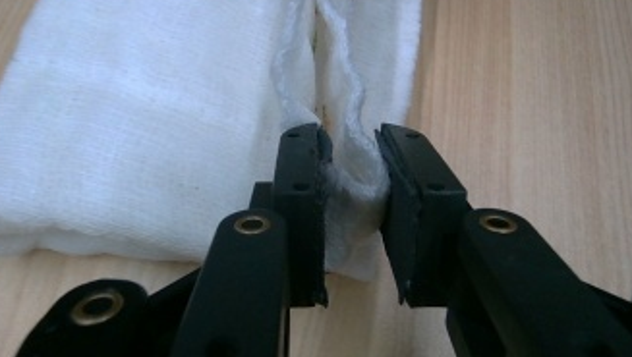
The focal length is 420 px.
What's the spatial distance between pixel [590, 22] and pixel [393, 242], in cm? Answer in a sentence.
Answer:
Taking depth into account, pixel [590, 22] and pixel [393, 242] are 13.1 centimetres apart.
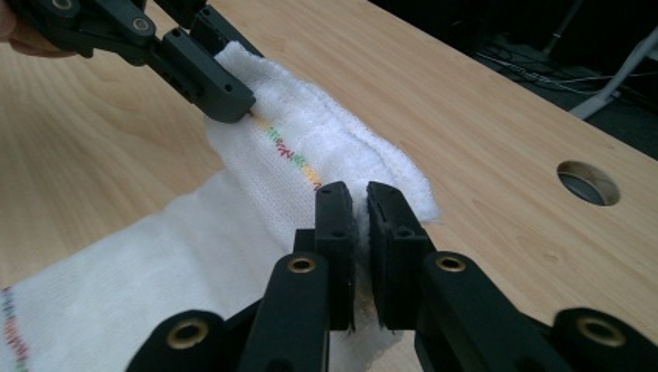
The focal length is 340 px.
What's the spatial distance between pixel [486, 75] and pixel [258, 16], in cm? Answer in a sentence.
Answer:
Taking depth into account, pixel [486, 75] and pixel [258, 16] are 27.9 centimetres apart.
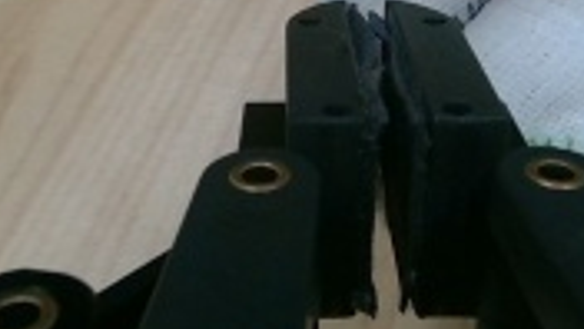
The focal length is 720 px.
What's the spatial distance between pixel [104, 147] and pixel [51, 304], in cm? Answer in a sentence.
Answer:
Taking depth into account, pixel [104, 147] and pixel [51, 304] are 11.3 centimetres apart.
